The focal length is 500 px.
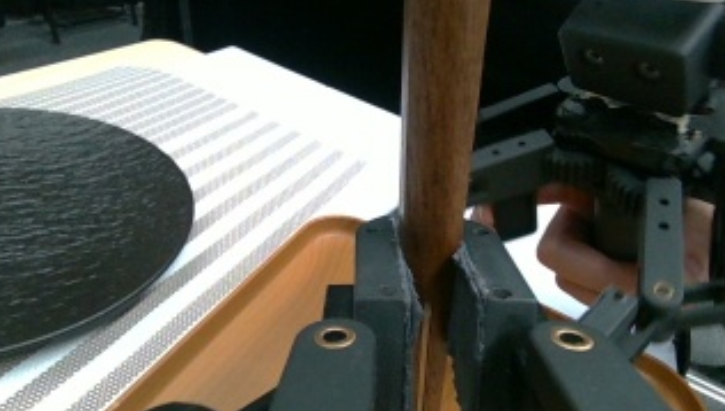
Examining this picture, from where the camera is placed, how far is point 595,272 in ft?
0.688

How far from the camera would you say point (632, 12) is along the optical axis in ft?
0.535

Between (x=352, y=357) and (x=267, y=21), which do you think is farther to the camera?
(x=267, y=21)

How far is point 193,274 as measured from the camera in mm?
295

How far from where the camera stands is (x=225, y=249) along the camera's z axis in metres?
0.318

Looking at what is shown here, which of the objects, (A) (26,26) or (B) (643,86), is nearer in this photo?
(B) (643,86)

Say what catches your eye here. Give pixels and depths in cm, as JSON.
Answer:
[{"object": "handle", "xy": [443, 113], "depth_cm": 7.9}]

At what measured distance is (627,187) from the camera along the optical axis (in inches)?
6.74

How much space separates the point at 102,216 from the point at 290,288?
12.2 cm

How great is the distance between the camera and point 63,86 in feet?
1.454

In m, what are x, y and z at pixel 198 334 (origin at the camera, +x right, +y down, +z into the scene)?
(-0.081, 0.064, 0.247)

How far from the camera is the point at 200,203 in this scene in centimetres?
35.0

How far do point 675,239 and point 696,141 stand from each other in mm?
41

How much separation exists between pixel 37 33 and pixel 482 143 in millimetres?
2309

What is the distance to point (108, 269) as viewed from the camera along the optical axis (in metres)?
0.266

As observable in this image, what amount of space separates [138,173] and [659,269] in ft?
1.007

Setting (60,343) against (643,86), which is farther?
(60,343)

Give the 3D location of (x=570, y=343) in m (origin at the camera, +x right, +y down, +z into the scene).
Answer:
(0.029, 0.019, 0.067)
